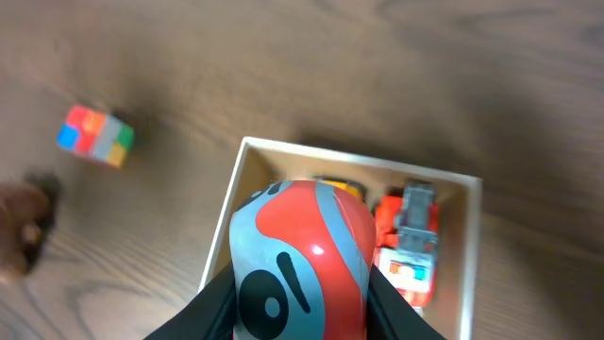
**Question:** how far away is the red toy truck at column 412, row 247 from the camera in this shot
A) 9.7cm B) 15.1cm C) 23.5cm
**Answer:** C

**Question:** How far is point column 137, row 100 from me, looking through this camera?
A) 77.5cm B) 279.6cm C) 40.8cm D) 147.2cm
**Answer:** C

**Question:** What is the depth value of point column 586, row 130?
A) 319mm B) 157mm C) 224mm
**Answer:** A

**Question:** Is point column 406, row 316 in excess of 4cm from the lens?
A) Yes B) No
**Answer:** A

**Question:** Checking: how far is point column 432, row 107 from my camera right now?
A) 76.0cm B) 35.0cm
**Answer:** B

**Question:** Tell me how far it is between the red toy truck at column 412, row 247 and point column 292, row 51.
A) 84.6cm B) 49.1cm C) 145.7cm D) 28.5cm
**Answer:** D

